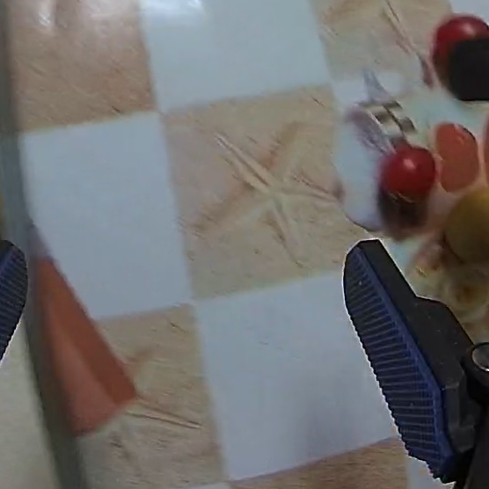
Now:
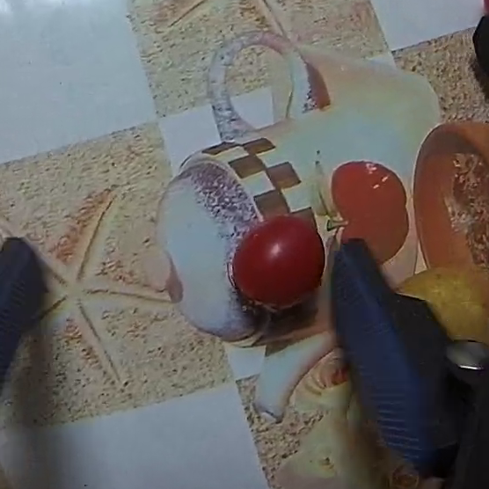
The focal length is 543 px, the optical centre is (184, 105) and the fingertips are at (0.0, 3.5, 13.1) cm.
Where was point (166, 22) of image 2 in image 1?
[334, 20]
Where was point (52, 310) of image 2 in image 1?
[256, 203]
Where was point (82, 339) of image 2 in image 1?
[275, 224]
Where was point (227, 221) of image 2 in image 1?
[373, 151]
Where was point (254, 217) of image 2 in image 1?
[389, 149]
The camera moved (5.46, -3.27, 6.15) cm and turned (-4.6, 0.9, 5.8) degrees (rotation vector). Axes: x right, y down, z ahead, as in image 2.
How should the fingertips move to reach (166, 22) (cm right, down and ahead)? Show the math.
Same point in image 1: (334, 20)
Lens distortion: small
With the camera's turn undone = (334, 20) rotated by (4.6, -0.9, -5.8) degrees = (316, -39)
Parallax in x = 316 − 166 = 150 px
Pixels from centre = 316 − 184 = 132 px
Depth = (focal length × move right − pixels from centre × move ahead) ÷ parallax = (543 × 5.46 − 132 × 6.15) ÷ 150 = (2964.78 − 811.8) ÷ 150 = 2152.98 ÷ 150 = 14.4 cm
Right of the camera = (x − centre x) × depth ÷ focal length = (166 − 184) × 14.4 ÷ 543 = -0.5 cm
Down from the camera = (y − centre y) × depth ÷ focal length = (22 − 105) × 14.4 ÷ 543 = -2.2 cm
Offset = (right, down, depth) − fingertips = (-0.5, -2.2, 14.4) − (0.0, 3.5, 13.1) = (-0.5, -5.7, 1.3) cm
Is that point where the fingertips would close? no
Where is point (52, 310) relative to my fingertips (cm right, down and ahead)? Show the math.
Same point in image 1: (256, 203)
Lens distortion: noticeable, but triangulation still works here
With the camera's turn undone = (256, 203) rotated by (4.6, -0.9, -5.8) degrees = (254, 151)
Parallax in x = 254 − 52 = 202 px
Pixels from centre = 254 − 184 = 70 px
Depth = (focal length × move right − pixels from centre × move ahead) ÷ parallax = (543 × 5.46 − 70 × 6.15) ÷ 202 = (2964.78 − 430.5) ÷ 202 = 2534.28 ÷ 202 = 12.5 cm
Right of the camera ≈ -3.3 cm
Down from the camera ≈ 5.1 cm
Offset = (right, down, depth) − fingertips = (-3.3, 5.1, 12.5) − (0.0, 3.5, 13.1) = (-3.3, 1.6, -0.6) cm
Is that point where the fingertips would close? maybe
